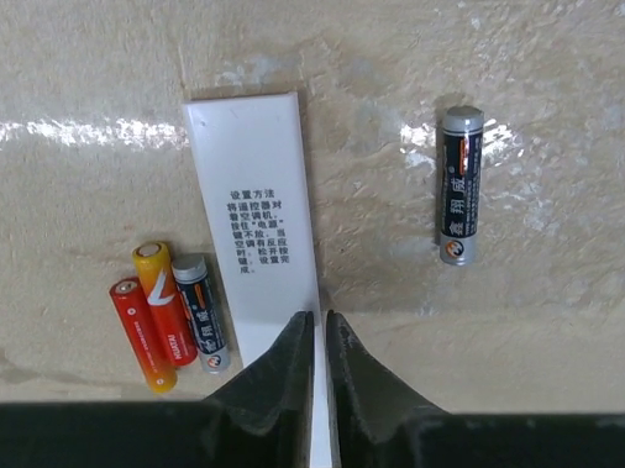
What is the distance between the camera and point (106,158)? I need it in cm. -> 13.4 centimeters.
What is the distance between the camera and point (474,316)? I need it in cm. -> 15.7 centimeters.
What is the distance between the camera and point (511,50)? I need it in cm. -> 11.6 centimeters.
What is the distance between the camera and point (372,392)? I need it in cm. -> 8.7 centimeters.
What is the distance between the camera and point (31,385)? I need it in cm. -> 18.1 centimeters.
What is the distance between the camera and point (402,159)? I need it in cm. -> 13.1 centimeters.
